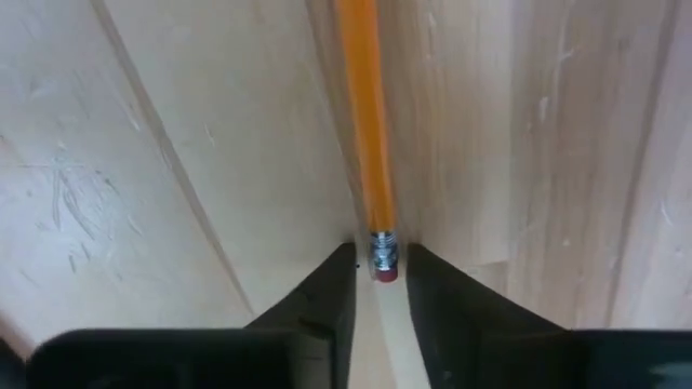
I want to know how far the spot at <621, 122> is from the camera. (in inches)
Answer:
It's 3.1 in away.
I'd like the distance from the camera to the spot at <276, 164>. (in inches)
Answer:
Around 3.4 in.
How far is the spot at <510, 252> located from the spot at <40, 290>? (in inches)
Answer:
Close to 5.7 in.
depth of the spot at <102, 95>
(in inches)
Answer:
It's about 3.1 in away.
